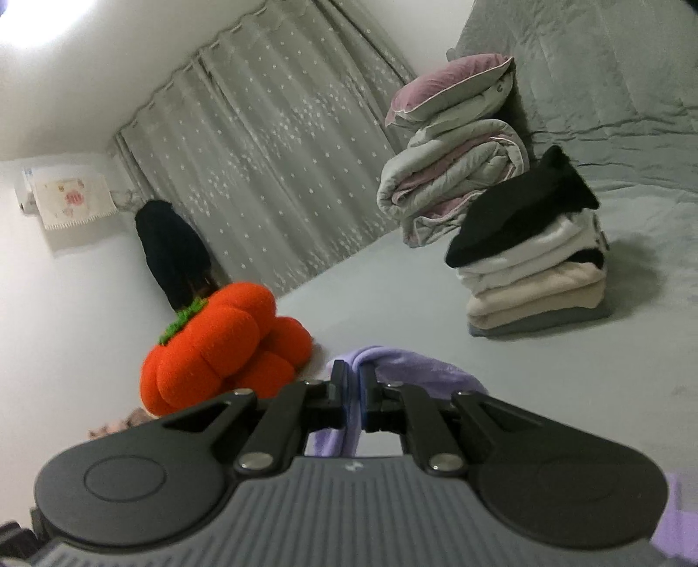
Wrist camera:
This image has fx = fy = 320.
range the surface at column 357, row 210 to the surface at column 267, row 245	31.8 in
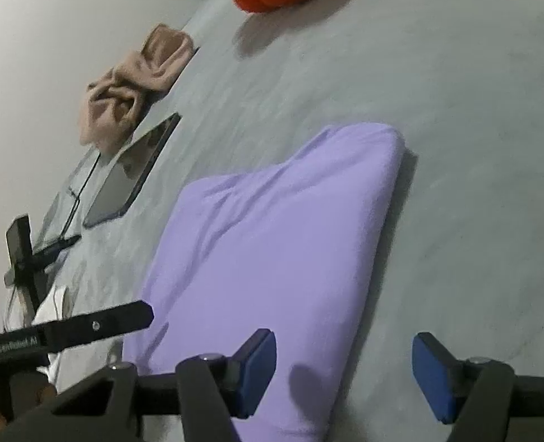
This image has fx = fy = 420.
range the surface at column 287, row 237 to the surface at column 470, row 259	4.4 in
